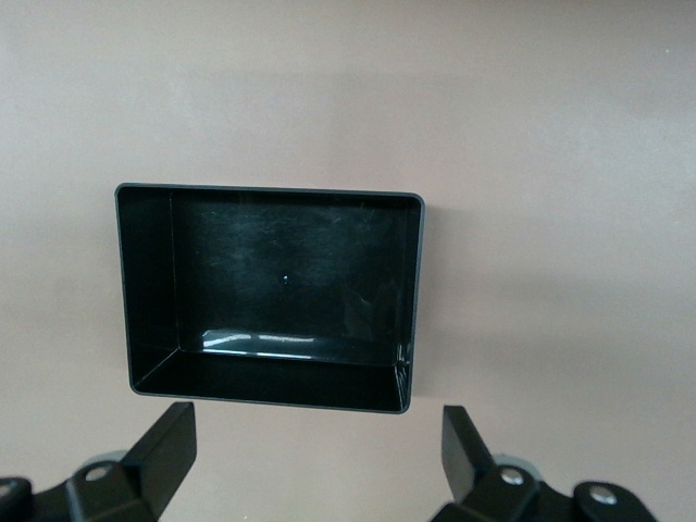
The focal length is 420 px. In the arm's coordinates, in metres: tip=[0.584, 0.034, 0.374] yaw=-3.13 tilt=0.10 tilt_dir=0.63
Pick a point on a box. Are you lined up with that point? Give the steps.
Box: at (272, 296)
Spot straight below the gripper: (363, 259)
Error right in the picture ~ -0.118 m
Error up in the picture ~ -0.050 m
Picture right, in the arm's axes = (cos(yaw), sin(yaw)) = (cos(-3.13), sin(-3.13)) = (-1.000, -0.012)
Picture up, in the arm's axes = (-sin(yaw), cos(yaw)) = (0.012, -1.000)
Move = error right * picture right + error up * picture up = -0.118 * (-1.000, -0.012) + (-0.050) * (0.012, -1.000) = (0.117, 0.051) m
New position = tip + move = (0.584, 0.034) + (0.117, 0.051) = (0.701, 0.085) m
Length of the move = sqrt(0.117**2 + 0.051**2) = 0.128 m
Lined up (within 0.02 m)? 0.128 >= 0.02, so no
